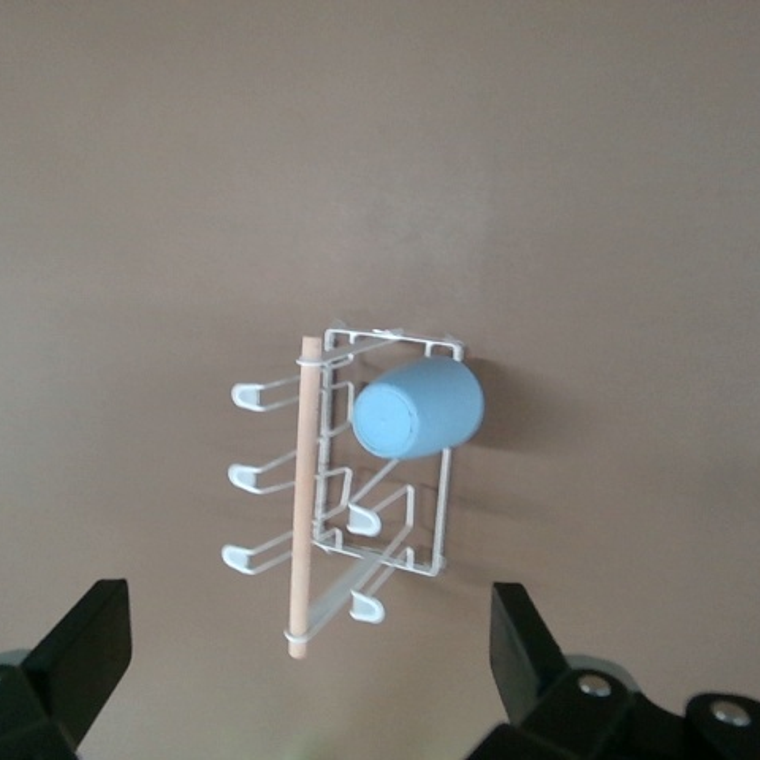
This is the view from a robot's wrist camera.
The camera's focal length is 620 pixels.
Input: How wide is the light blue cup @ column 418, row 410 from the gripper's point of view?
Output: 0.069 m
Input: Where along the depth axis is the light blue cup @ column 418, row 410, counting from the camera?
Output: 0.421 m
